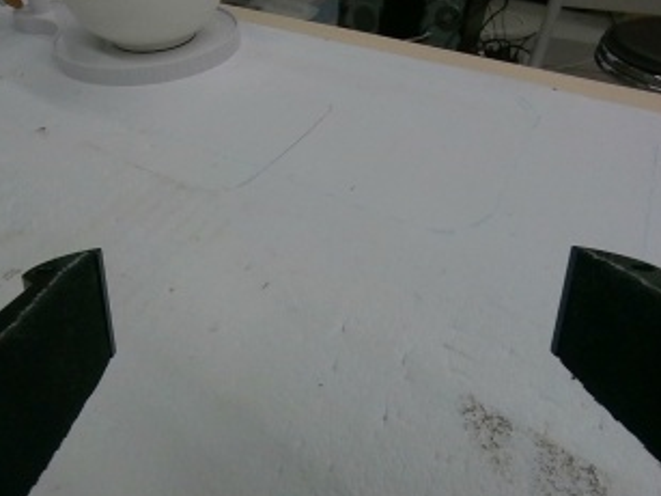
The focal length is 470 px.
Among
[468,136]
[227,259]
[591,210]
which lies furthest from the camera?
[468,136]

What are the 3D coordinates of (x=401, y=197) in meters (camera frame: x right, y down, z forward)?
(0.039, -0.029, 0.271)

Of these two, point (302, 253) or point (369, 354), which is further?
point (302, 253)

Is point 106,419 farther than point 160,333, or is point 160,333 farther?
point 160,333

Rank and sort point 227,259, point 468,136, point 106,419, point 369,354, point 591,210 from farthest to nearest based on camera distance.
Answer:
point 468,136
point 591,210
point 227,259
point 369,354
point 106,419

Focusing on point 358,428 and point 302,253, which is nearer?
point 358,428

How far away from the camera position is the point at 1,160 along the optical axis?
0.934 ft

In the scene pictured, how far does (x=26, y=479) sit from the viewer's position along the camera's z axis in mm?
59

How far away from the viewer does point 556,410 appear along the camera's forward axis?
182mm

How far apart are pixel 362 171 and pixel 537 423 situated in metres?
0.165

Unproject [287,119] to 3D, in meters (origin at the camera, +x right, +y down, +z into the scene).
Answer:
(-0.031, -0.090, 0.329)

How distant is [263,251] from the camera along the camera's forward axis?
0.771ft

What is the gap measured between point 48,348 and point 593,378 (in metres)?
0.093

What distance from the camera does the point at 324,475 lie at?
0.160m

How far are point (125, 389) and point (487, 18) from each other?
194.2 centimetres

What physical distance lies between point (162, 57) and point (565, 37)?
2193 mm

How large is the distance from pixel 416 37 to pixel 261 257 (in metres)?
1.664

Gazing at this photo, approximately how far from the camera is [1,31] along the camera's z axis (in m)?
0.447

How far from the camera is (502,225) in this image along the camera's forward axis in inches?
10.10

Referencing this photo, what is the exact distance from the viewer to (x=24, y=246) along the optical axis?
0.230 m

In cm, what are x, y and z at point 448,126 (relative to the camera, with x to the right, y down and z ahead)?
(7.9, -8.3, 32.8)

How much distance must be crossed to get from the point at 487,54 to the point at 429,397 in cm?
195.2

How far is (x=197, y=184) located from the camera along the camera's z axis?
27.3 cm
